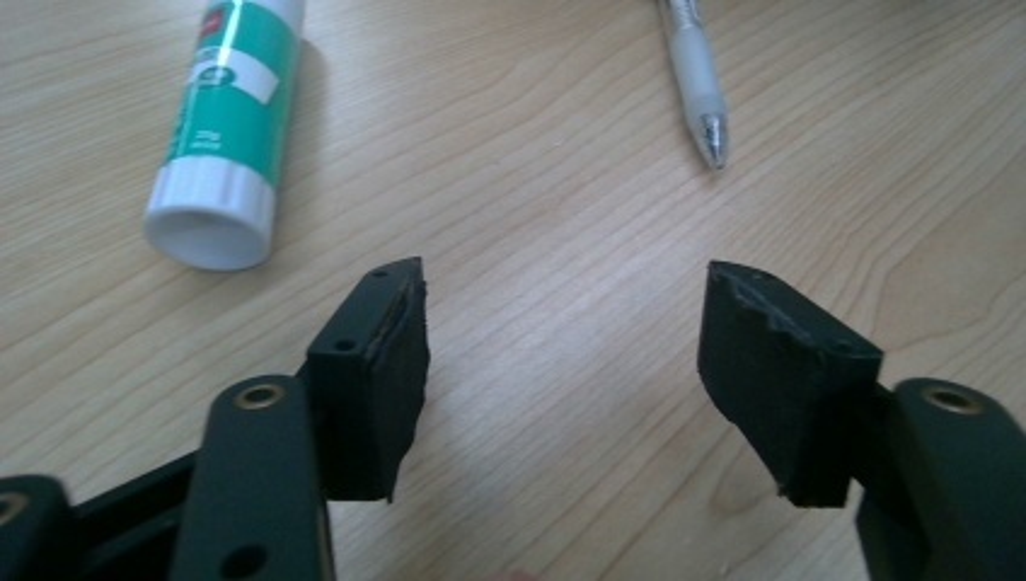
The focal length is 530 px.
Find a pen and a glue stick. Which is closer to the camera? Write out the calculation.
Pen: at (695, 73), depth ≈ 15.7 cm
Glue stick: at (228, 119), depth ≈ 12.0 cm
Compare the depths: 12.0 < 15.7
Answer: glue stick
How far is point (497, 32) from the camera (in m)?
0.178
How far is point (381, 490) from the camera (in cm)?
7.1
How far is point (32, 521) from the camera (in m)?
0.049
